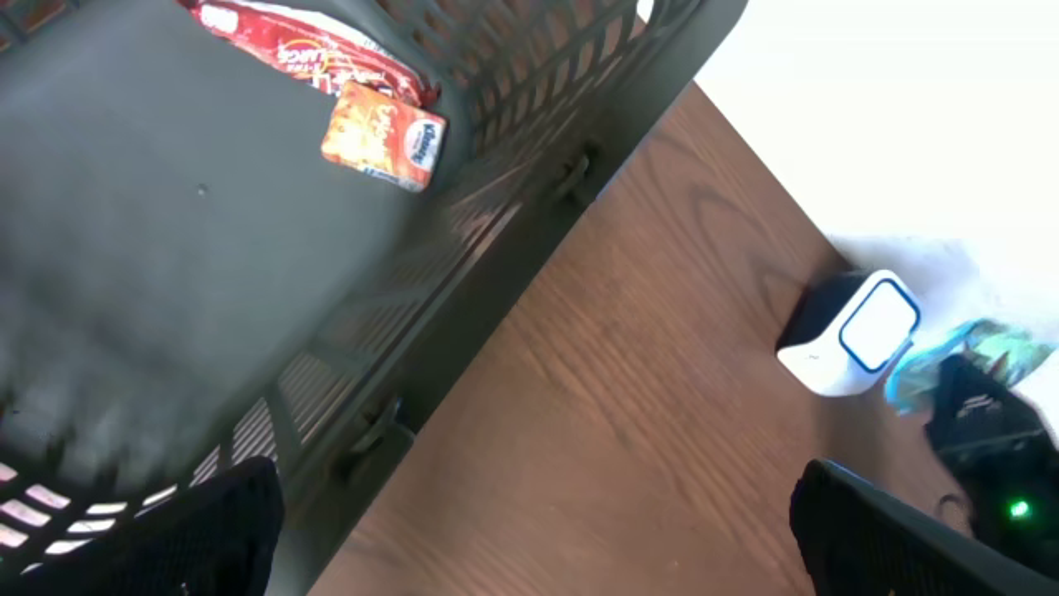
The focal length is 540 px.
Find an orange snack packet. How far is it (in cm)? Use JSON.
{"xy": [384, 138], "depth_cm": 36.5}
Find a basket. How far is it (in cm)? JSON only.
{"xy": [255, 300], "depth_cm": 35.5}
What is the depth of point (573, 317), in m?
0.49
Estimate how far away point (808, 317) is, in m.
0.57
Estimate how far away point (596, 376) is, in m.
0.49
